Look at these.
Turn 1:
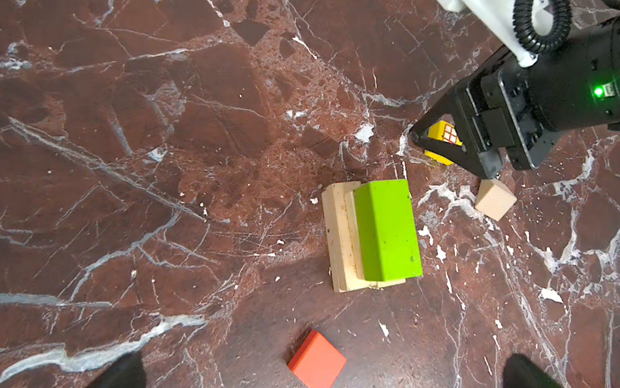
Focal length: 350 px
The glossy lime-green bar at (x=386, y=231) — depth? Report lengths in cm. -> 22.9 cm
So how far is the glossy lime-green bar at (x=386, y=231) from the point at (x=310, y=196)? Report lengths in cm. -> 8.5 cm
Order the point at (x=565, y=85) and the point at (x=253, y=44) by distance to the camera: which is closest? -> the point at (x=565, y=85)
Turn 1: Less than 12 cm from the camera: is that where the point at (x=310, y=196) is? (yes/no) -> no
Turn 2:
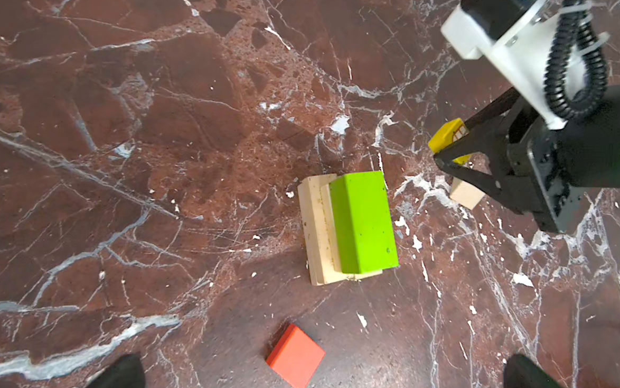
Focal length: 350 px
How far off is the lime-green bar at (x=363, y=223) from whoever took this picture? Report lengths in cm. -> 23.0 cm
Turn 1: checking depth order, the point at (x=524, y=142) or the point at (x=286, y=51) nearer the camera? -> the point at (x=524, y=142)
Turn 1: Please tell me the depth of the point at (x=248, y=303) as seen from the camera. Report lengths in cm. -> 26.9 cm
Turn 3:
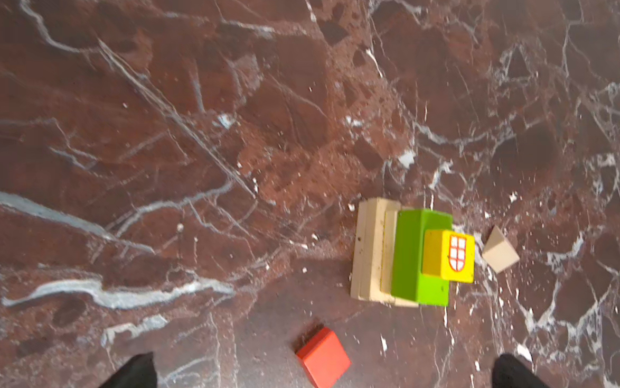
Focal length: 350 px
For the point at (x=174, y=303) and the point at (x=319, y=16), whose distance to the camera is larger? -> the point at (x=319, y=16)
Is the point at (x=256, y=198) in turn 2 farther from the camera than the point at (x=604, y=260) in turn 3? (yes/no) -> no
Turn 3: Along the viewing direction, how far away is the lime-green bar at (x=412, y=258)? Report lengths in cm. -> 25.1 cm
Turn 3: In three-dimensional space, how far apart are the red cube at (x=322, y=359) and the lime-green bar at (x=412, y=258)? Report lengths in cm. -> 9.7 cm
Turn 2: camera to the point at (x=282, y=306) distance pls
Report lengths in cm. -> 27.8 cm
